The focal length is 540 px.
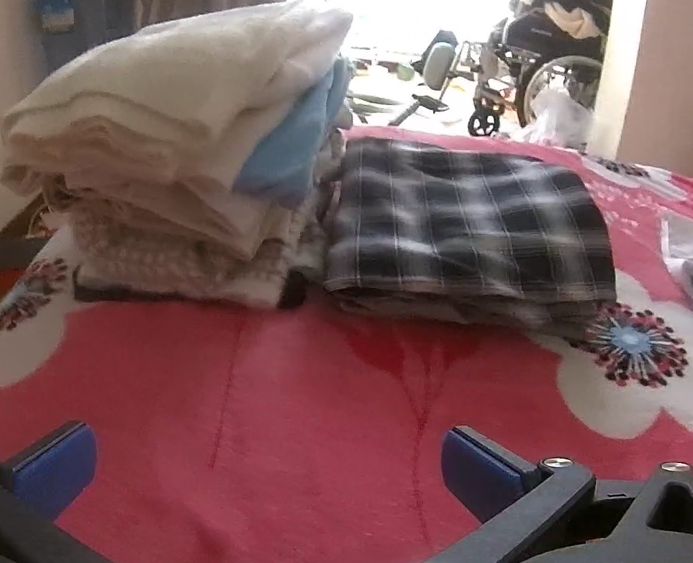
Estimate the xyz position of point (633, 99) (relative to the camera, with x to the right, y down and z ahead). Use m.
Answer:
(0.916, -0.567, 1.467)

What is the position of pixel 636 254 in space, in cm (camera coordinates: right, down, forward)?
(33.5, -3.4, 56.0)

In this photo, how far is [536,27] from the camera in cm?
178.3

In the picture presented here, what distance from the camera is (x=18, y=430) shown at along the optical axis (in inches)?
11.49

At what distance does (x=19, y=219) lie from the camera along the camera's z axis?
129.2 centimetres

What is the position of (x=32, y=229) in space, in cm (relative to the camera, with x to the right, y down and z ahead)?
(-86.2, -15.5, 132.3)

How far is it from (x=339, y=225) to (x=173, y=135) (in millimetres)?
184

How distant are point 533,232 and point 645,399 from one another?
0.525 feet

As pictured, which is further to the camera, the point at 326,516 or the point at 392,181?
the point at 392,181

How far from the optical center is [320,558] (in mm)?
253

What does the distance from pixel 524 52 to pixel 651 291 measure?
1658 mm

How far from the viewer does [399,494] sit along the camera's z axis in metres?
0.291

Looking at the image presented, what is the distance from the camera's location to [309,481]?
0.963 feet

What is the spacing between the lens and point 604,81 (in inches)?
64.37

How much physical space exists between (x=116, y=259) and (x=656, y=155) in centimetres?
168.9

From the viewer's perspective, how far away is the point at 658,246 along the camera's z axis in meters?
0.582

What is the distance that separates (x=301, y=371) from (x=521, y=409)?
15.6 centimetres

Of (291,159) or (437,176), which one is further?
(437,176)

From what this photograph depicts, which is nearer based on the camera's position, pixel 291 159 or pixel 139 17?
pixel 291 159

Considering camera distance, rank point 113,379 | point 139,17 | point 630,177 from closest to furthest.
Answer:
point 113,379 < point 630,177 < point 139,17

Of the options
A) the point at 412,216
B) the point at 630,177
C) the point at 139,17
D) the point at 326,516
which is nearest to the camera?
the point at 326,516

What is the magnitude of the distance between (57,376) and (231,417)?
0.131 m

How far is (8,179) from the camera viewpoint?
33.6 centimetres
